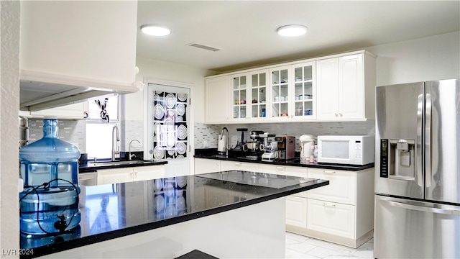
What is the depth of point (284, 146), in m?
4.27
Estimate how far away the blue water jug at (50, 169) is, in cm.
104.6
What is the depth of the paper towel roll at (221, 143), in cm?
529.7
